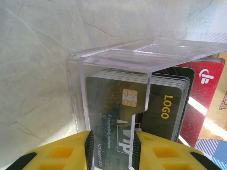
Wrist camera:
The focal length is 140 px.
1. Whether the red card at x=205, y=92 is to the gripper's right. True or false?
True
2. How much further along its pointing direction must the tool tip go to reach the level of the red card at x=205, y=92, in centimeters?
Roughly 1.5 cm
